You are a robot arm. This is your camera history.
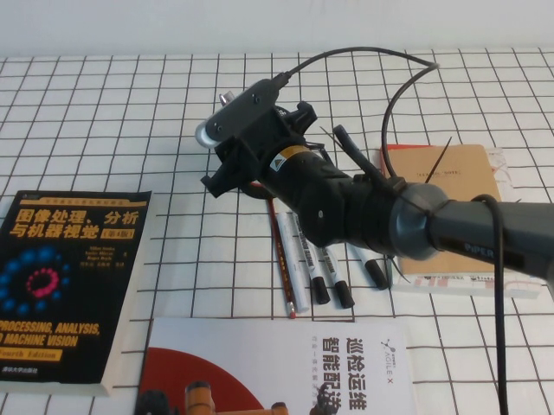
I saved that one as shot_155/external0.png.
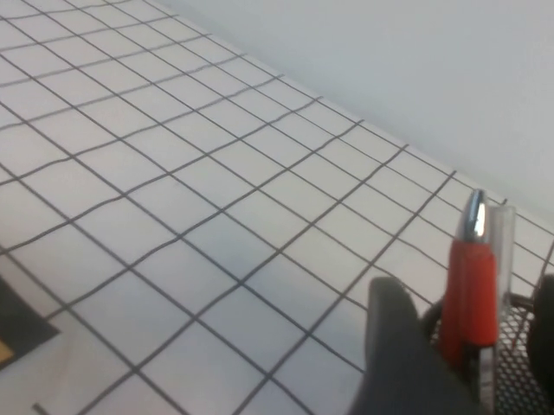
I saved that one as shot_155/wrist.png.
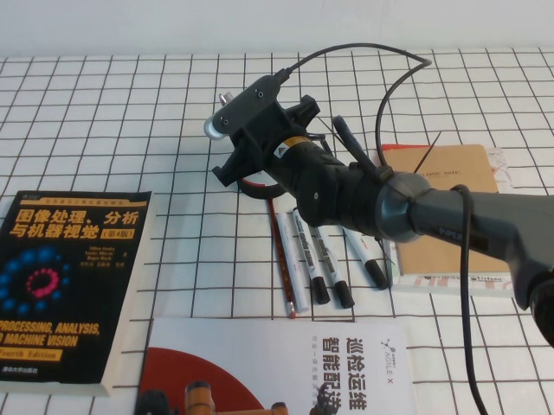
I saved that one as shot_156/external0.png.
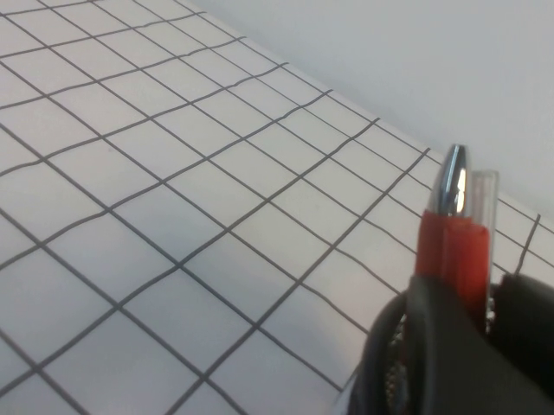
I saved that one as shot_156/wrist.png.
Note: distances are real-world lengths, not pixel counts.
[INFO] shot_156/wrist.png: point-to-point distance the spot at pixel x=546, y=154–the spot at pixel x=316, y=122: 166 millimeters
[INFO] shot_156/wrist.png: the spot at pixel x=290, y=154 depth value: 342 millimeters
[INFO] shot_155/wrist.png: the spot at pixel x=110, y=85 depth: 400 millimeters
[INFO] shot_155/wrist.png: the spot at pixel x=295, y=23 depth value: 469 millimeters
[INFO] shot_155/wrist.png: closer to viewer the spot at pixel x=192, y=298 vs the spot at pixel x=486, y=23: The spot at pixel x=192, y=298
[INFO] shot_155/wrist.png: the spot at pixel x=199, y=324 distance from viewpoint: 264 millimeters
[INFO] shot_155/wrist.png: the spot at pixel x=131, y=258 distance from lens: 282 millimeters
